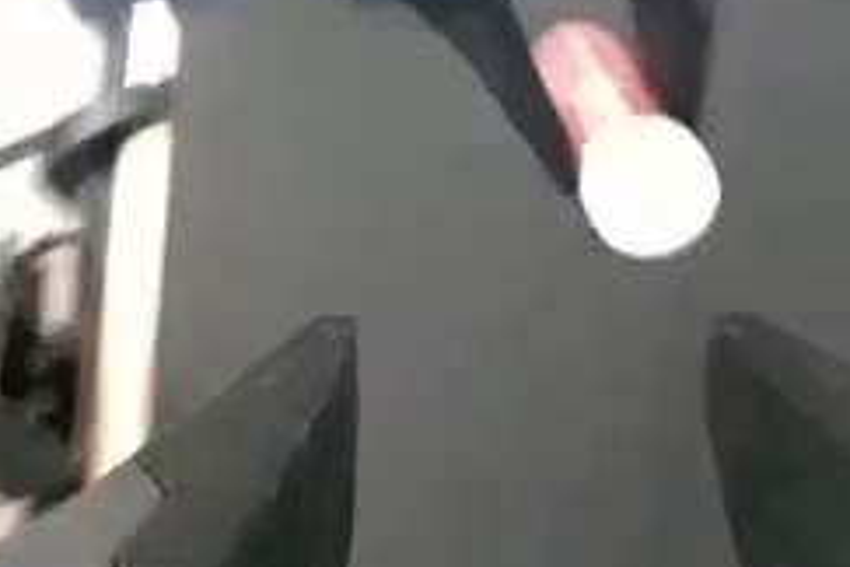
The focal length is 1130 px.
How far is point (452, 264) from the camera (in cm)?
34.0
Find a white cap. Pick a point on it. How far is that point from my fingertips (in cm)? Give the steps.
Where the fingertips would meet: at (531, 354), depth: about 10.9 cm
White cap: at (645, 159), depth: about 23.6 cm
Ahead = object depth - fingertip depth = 23.6 - 10.9 = 12.7 cm
Right of the fingertips: about 3.6 cm
Down from the fingertips: about -1.9 cm
Distance = sqrt(ahead^2 + right^2 + down^2) = sqrt(12.7^2 + 3.6^2 + (-1.9)^2) = 13.3 cm
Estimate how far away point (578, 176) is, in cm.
25.0
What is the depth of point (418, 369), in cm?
31.8
